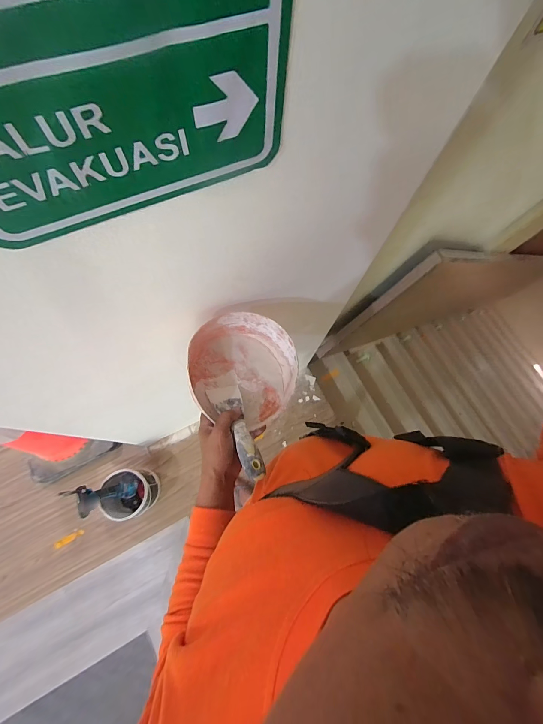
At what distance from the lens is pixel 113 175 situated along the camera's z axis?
0.27 metres

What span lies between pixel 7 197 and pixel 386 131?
41.1 centimetres

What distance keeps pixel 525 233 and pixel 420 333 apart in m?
1.26

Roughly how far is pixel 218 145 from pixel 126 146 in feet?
0.27

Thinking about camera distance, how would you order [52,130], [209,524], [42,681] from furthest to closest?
1. [42,681]
2. [209,524]
3. [52,130]

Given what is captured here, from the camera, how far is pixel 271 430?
1.41 metres

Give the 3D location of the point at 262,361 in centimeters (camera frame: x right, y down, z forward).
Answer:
(-1.8, 0.0, 61.3)

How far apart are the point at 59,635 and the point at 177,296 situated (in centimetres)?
140.7

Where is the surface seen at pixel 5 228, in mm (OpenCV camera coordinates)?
(-231, -116, 267)

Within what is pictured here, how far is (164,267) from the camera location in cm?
117.0

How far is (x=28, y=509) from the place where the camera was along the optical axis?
123.3cm

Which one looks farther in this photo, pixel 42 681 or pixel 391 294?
pixel 42 681

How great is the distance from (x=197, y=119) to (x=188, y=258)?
3.341 ft

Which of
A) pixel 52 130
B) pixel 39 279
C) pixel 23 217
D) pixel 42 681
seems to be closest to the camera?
pixel 52 130

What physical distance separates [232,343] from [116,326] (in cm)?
69.9

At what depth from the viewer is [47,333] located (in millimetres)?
878

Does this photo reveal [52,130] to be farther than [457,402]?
No

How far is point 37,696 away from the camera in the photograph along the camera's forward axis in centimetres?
112.3

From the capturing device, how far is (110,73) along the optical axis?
21.1 cm

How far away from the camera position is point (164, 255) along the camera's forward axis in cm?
115.0

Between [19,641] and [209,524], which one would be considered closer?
[209,524]

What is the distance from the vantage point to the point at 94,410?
3.517ft

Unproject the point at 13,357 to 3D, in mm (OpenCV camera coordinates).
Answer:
(-653, -10, 777)
